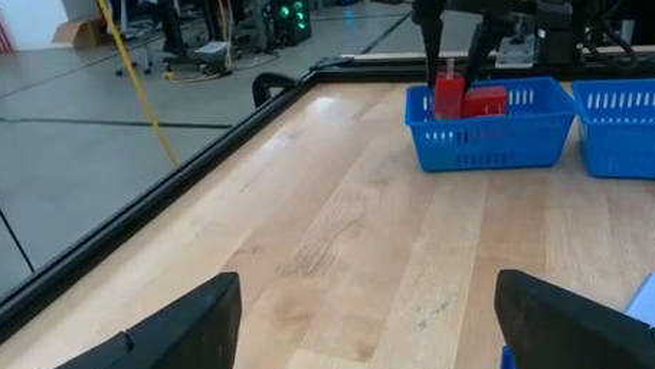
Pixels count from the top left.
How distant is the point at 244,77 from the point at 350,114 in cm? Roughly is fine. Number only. 367
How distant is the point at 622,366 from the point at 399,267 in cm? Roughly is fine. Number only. 28
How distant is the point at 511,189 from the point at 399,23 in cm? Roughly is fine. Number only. 482
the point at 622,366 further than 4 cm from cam yep
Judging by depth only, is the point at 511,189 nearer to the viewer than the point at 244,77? yep
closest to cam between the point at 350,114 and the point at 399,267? point at 399,267
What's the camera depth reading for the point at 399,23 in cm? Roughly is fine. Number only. 490
